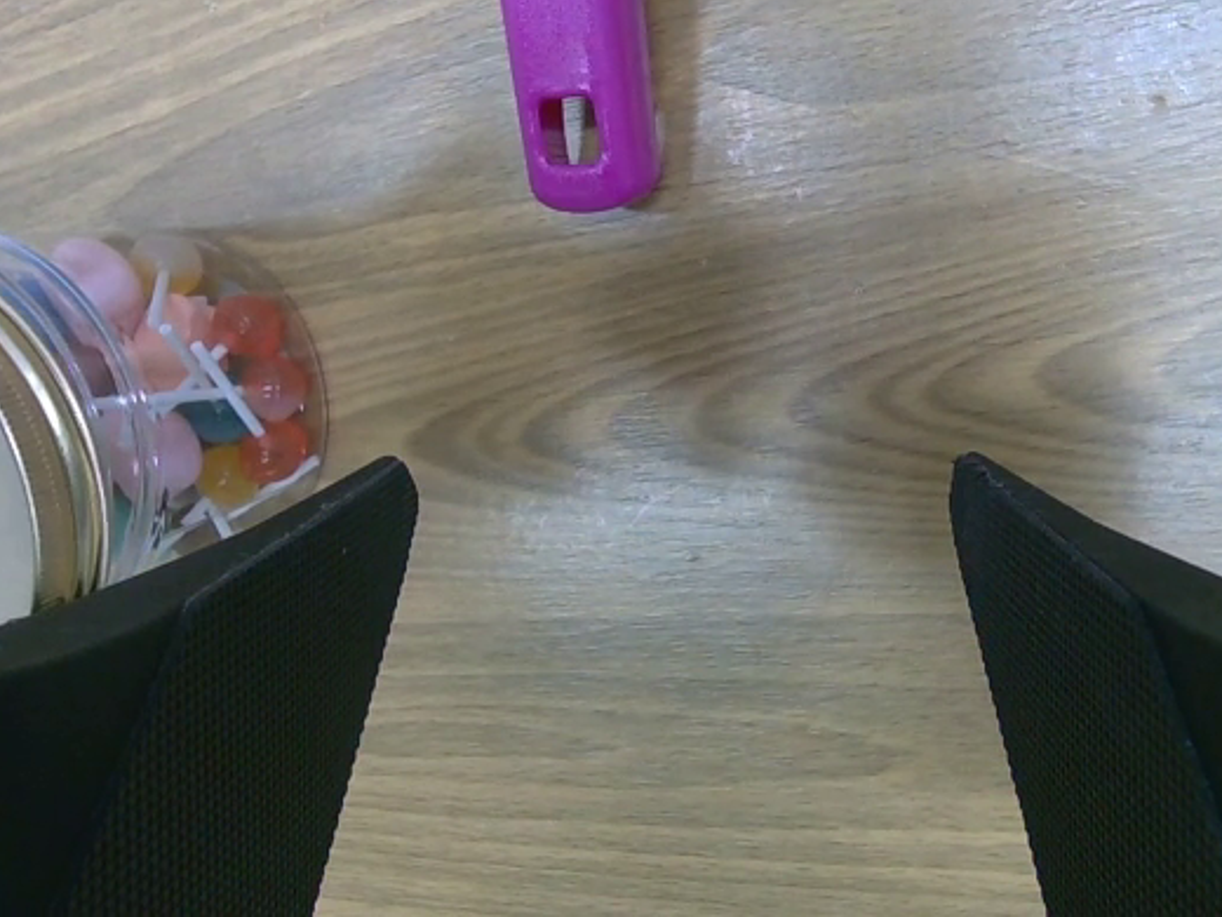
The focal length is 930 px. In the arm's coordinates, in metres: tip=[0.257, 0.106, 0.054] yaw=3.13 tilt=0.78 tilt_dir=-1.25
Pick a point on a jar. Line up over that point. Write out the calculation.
Jar: at (139, 400)
Where the gripper would land: (746, 426)
Error right in the image ≈ -0.104 m
Error up in the image ≈ 0.009 m
Image right, in the arm's axes = (cos(yaw), sin(yaw)) = (cos(3.13), sin(3.13)) = (-1.000, 0.012)
Image up, in the arm's axes = (-sin(yaw), cos(yaw)) = (-0.012, -1.000)
Move = error right · image right + error up · image up = -0.104 · (-1.000, 0.012) + 0.009 · (-0.012, -1.000) = (0.104, -0.010) m
Goal = tip + move = (0.257, 0.106) + (0.104, -0.010) = (0.361, 0.096) m
Length of the move = √(0.104² + (-0.010)²) = 0.104 m
Lined up to begin with (within 0.02 m)? 0.104 ≥ 0.02, so no
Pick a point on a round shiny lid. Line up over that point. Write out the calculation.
Round shiny lid: at (31, 511)
Where the gripper would land: (746, 426)
Error right in the image ≈ -0.100 m
Error up in the image ≈ -0.004 m
Image right, in the arm's axes = (cos(yaw), sin(yaw)) = (cos(3.13), sin(3.13)) = (-1.000, 0.012)
Image up, in the arm's axes = (-sin(yaw), cos(yaw)) = (-0.012, -1.000)
Move = error right · image right + error up · image up = -0.100 · (-1.000, 0.012) + (-0.004) · (-0.012, -1.000) = (0.100, 0.003) m
Goal = tip + move = (0.257, 0.106) + (0.100, 0.003) = (0.357, 0.109) m
Length of the move = √(0.100² + 0.003²) = 0.100 m
Lined up to begin with (within 0.02 m)? 0.100 ≥ 0.02, so no
